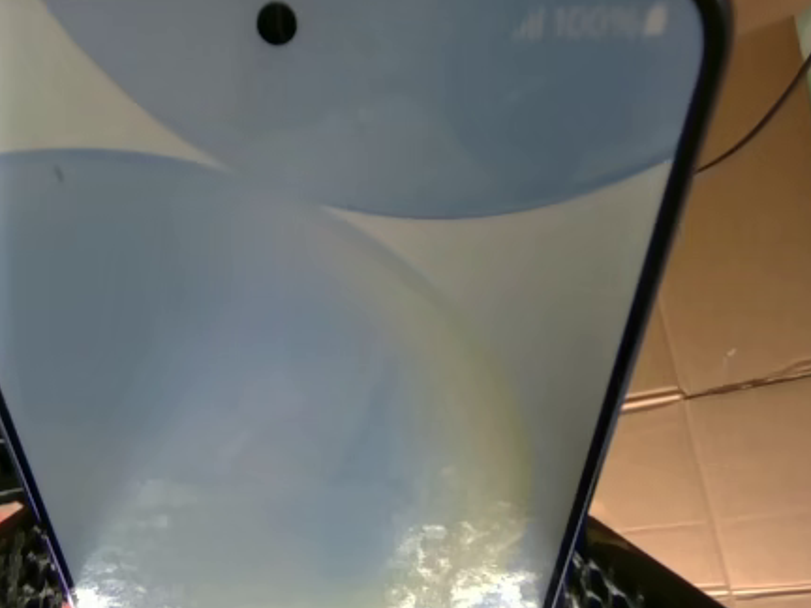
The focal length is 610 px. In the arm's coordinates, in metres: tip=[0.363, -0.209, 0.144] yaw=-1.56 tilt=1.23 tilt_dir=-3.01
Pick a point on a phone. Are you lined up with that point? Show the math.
Phone: at (299, 199)
Going straight down, the gripper lands at: (312, 537)
Offset right in the picture ≈ 0.013 m, ignoring height (the point only appears left of the landing spot because of the viewpoint)
Offset up in the picture ≈ 0.034 m
Picture right, in the arm's axes = (cos(yaw), sin(yaw)) = (cos(-1.56), sin(-1.56)) = (0.011, -1.000)
Picture up, in the arm's axes = (-sin(yaw), cos(yaw)) = (1.000, 0.011)
Move = offset right × picture right + offset up × picture up = 0.013 × (0.011, -1.000) + 0.034 × (1.000, 0.011) = (0.034, -0.013) m
Goal = tip + move = (0.363, -0.209) + (0.034, -0.013) = (0.397, -0.222) m
Length of the move = √(0.034² + (-0.013)²) = 0.036 m
Lined up (within 0.02 m)? 0.036 ≥ 0.02, so no
